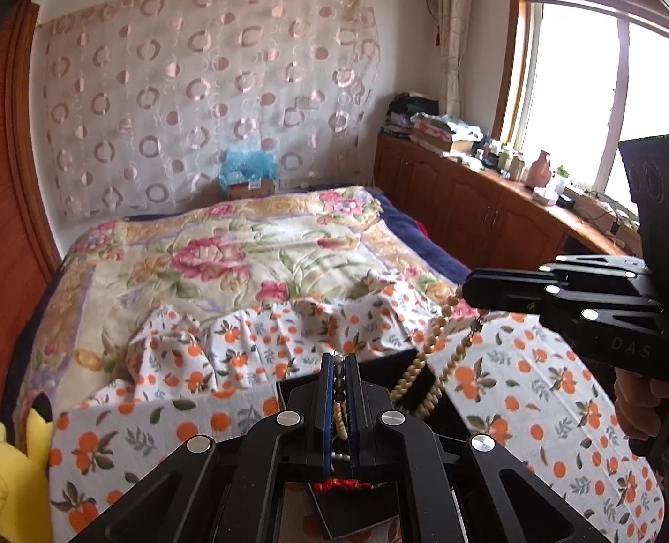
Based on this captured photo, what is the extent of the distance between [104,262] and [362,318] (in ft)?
3.04

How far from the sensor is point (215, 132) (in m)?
1.59

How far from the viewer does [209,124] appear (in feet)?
5.04

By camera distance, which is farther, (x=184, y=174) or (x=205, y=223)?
(x=184, y=174)

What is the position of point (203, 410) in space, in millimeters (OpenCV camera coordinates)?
(-124, 128, 228)

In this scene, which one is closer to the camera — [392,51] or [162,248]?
[162,248]

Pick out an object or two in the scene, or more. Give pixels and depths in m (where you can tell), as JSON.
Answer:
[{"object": "pearl necklace", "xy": [339, 419]}, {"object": "black tray", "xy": [364, 510], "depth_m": 0.167}, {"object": "bed", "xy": [246, 262], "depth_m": 0.908}]

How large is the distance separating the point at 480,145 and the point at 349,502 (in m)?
1.95

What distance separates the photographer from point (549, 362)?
0.31 m

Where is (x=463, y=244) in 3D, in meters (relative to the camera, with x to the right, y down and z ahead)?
(0.741, -0.162, 1.539)

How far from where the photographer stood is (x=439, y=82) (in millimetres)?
1723

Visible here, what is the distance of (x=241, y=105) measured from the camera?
155.7 centimetres

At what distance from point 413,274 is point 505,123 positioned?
56.08 inches

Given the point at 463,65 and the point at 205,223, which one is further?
the point at 463,65

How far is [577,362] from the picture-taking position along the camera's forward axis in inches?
11.96

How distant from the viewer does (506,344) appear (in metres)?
0.33

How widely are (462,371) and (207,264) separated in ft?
2.71

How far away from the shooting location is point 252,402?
243 mm
